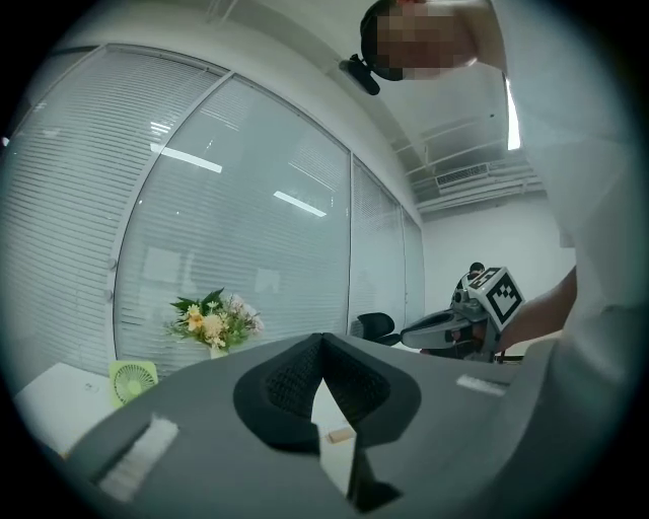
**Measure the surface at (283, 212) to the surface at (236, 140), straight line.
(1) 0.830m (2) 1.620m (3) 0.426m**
(3)

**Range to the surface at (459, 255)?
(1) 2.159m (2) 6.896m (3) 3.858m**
(1)

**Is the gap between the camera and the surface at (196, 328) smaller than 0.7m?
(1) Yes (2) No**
(1)

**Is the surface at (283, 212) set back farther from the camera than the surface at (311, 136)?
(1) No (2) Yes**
(1)

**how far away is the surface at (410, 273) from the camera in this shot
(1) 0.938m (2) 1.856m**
(2)

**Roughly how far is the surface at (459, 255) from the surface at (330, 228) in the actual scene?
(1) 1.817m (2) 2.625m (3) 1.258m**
(2)

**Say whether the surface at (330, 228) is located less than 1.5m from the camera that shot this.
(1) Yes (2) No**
(1)

